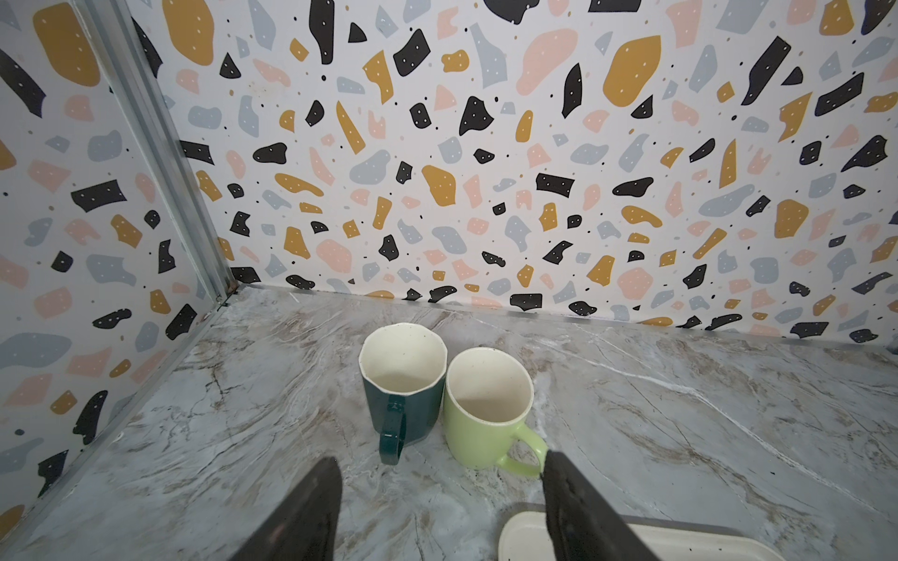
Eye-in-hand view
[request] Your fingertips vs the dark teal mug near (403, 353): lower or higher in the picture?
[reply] Lower.
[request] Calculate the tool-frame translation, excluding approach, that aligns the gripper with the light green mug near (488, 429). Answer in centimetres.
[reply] Right by 4 cm; down by 13 cm.
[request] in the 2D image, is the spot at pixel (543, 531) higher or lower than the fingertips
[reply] Lower.
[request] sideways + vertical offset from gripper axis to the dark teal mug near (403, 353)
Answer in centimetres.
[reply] Left by 4 cm; down by 12 cm.
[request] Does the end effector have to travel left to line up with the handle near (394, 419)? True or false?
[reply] True.
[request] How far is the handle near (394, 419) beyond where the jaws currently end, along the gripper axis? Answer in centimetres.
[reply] 13 cm.
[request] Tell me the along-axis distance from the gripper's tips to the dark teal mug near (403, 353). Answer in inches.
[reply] 9 in.
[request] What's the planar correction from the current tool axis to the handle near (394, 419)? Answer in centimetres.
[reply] Left by 4 cm; down by 12 cm.
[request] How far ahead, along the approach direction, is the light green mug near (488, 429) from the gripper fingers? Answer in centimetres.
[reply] 13 cm.
